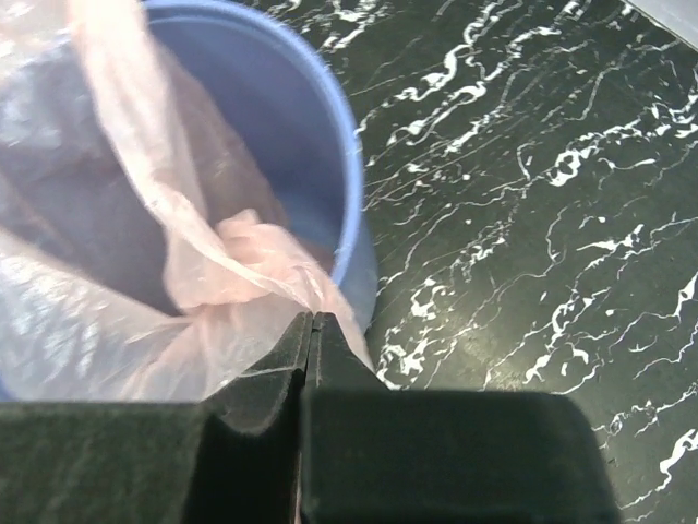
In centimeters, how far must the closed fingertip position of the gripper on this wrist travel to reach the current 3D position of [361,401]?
11.5

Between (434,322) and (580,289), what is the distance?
0.141m

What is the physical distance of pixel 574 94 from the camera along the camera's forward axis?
0.499m

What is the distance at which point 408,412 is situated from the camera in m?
0.034

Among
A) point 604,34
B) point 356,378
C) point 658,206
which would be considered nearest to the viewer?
point 356,378

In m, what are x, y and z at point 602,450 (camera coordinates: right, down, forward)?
(0.224, 0.166, 0.417)

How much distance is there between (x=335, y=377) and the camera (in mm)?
90

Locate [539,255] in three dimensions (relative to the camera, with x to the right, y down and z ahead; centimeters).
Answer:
(18.6, -0.6, 46.7)

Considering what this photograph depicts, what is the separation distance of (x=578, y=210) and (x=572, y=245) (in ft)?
0.120

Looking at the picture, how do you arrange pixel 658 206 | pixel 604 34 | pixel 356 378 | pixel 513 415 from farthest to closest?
pixel 604 34 → pixel 658 206 → pixel 356 378 → pixel 513 415

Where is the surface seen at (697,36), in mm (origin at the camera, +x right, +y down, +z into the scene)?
(352, -228, 484)

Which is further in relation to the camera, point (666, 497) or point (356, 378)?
point (666, 497)

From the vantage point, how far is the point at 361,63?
0.553 m

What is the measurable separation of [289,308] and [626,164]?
43.9 centimetres

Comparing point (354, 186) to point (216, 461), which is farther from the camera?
point (354, 186)

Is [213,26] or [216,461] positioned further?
[213,26]

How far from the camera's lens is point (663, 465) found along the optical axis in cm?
40.7

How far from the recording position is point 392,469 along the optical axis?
0.031 meters

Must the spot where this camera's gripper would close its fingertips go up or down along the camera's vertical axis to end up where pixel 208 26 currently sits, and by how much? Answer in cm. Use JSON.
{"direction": "up", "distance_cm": 15.3}

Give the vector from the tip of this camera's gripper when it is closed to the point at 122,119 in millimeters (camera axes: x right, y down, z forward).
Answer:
(-84, -79, 48)

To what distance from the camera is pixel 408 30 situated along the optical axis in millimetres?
553

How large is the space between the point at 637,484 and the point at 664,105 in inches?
14.26

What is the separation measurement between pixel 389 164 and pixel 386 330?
7.06 inches

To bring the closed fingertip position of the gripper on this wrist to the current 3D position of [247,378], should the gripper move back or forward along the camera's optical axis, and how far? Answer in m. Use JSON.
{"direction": "back", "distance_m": 0.058}

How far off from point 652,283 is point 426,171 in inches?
9.43

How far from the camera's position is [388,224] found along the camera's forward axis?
50.2 cm

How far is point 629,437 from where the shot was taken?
0.416m
